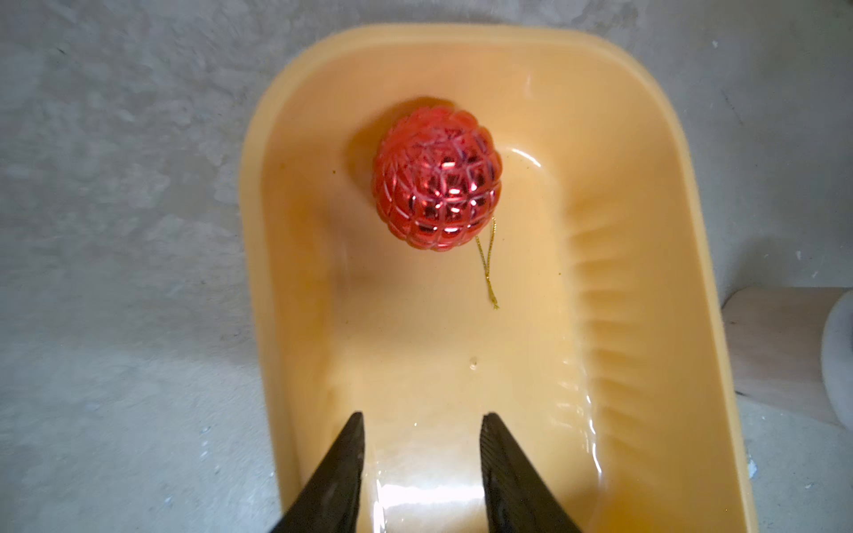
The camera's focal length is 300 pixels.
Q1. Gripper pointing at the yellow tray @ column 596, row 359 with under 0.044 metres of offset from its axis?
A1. No

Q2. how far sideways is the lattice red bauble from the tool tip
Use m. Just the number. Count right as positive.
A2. 0.005

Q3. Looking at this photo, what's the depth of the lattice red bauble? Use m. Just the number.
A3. 0.118

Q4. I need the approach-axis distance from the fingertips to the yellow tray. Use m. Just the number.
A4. 0.071

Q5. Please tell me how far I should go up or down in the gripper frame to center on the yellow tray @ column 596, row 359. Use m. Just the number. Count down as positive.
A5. 0.039

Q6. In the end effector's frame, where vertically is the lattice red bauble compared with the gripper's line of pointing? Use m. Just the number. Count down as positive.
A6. -0.068

